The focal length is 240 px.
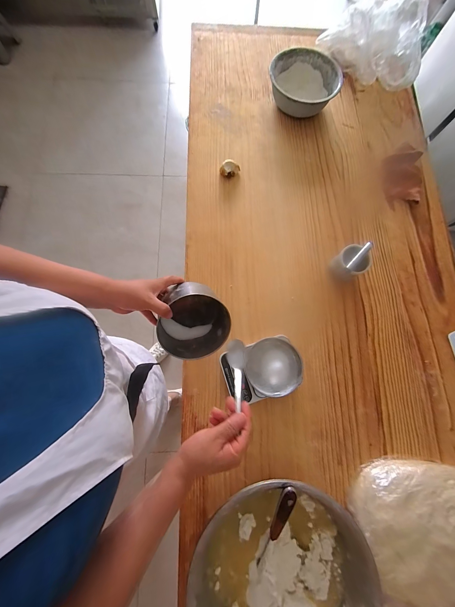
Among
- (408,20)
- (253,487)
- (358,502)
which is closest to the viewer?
(253,487)

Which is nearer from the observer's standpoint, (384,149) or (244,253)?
(244,253)

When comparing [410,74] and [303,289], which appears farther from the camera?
[410,74]

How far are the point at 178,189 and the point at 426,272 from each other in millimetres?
1404

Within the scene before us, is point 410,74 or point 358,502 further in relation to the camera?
point 410,74

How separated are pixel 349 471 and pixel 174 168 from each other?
167.6cm

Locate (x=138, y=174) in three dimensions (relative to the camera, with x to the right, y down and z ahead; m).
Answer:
(-0.591, -0.854, 1.564)

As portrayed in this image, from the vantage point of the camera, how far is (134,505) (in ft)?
1.01

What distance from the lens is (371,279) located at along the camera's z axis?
2.113 feet

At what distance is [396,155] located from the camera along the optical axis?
67.8 cm

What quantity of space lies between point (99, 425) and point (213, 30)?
1257 mm

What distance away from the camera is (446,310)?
0.62 m

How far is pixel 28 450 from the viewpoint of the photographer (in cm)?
17.8

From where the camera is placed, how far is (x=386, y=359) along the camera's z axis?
1.963 feet

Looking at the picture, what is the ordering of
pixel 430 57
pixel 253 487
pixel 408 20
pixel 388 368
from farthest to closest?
1. pixel 430 57
2. pixel 408 20
3. pixel 388 368
4. pixel 253 487

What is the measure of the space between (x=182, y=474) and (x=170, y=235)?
4.301 feet

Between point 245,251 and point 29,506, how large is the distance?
0.58 m

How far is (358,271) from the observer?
1.873 feet

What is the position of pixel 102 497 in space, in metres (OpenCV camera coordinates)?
(-0.113, 0.176, 0.214)

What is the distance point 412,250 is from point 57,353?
2.697ft

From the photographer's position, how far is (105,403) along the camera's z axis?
240 millimetres

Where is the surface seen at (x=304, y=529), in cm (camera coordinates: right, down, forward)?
(16.0, 46.8, 49.0)

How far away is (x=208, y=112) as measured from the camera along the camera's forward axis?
29.53 inches
